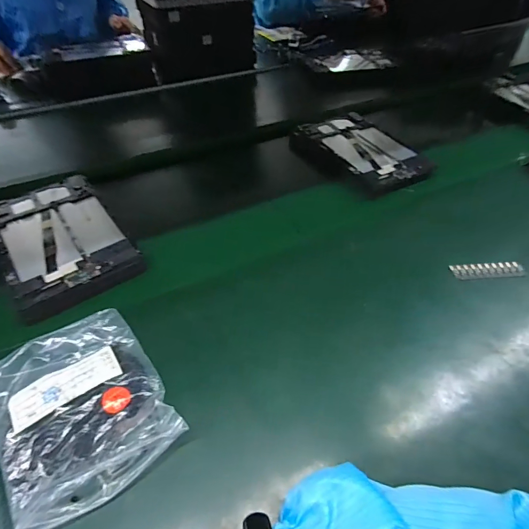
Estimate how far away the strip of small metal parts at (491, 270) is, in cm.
47.9
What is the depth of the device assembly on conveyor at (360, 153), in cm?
66.4
